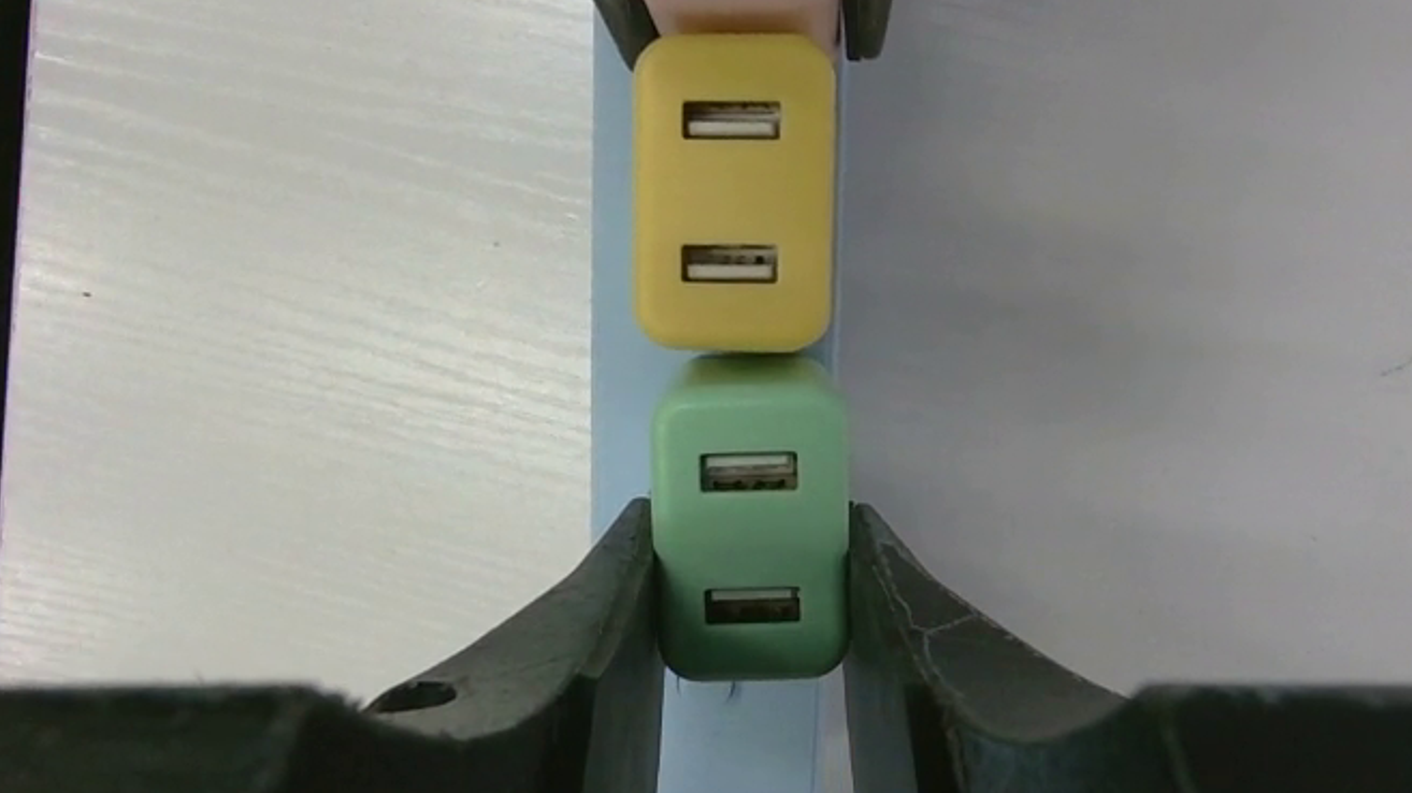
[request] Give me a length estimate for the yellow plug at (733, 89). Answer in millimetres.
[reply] 39mm.
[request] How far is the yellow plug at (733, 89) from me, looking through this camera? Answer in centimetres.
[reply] 11.4cm.
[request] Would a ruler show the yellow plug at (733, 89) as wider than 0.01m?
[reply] Yes.
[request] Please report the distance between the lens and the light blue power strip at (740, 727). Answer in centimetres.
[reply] 16.2cm.
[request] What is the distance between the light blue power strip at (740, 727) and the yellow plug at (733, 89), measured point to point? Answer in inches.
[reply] 4.2in.
